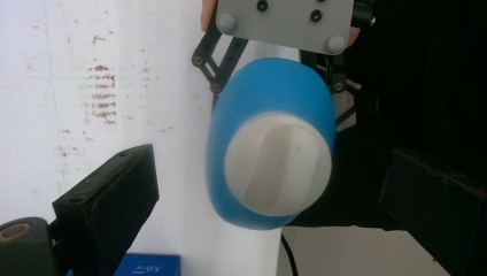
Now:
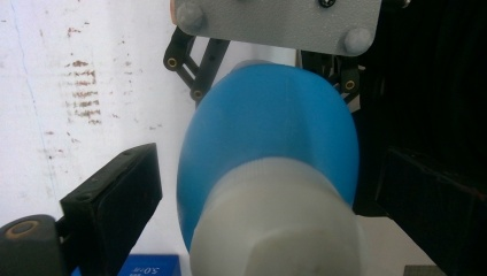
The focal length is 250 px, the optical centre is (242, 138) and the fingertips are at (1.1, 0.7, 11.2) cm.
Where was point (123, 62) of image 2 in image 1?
[141, 69]
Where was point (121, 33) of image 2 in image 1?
[141, 43]
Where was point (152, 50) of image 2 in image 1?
[169, 58]
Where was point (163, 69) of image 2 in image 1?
[178, 76]
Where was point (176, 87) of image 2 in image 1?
[188, 94]
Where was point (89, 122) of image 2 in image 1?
[104, 122]
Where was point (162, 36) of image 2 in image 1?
[179, 46]
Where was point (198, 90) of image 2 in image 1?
[216, 84]
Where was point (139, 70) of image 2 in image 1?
[156, 76]
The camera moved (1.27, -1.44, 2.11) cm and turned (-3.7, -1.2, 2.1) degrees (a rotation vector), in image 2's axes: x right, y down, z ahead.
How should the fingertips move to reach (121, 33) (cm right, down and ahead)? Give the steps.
Match in image 1: (141, 43)
Lens distortion: small
Without the rotation = (141, 43) rotated by (3.7, 1.2, -2.1) degrees = (141, 29)
Shift in x = 141 - 121 = 20 px
Pixels from centre = 141 - 242 = -101 px
Depth = (focal length × move right - pixels from centre × move ahead) / shift = (250 × 1.27 - (-101) × 2.11) / 20 = (317.5 - (-213.11)) / 20 = 530.61 / 20 = 26.5 cm
Right of the camera ≈ -13.1 cm
Down from the camera ≈ -11.2 cm
From the fingertips = (right, down, depth) - fingertips = (-13.1, -11.2, 26.5) - (1.1, 0.7, 11.2) = (-14.2, -11.9, 15.3) cm
Would the fingertips close on that exact spot? no
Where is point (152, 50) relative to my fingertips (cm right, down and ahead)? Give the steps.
Match in image 1: (169, 58)
Lens distortion: small
Without the rotation = (169, 58) rotated by (3.7, 1.2, -2.1) degrees = (170, 43)
Shift in x = 170 - 152 = 18 px
Pixels from centre = 170 - 242 = -72 px
Depth = (focal length × move right - pixels from centre × move ahead) / shift = (250 × 1.27 - (-72) × 2.11) / 18 = (317.5 - (-151.92)) / 18 = 469.42 / 18 = 26.1 cm
Right of the camera ≈ -9.5 cm
Down from the camera ≈ -9.3 cm
From the fingertips = (right, down, depth) - fingertips = (-9.5, -9.3, 26.1) - (1.1, 0.7, 11.2) = (-10.6, -10.0, 14.9) cm
Would the fingertips close on that exact spot? no
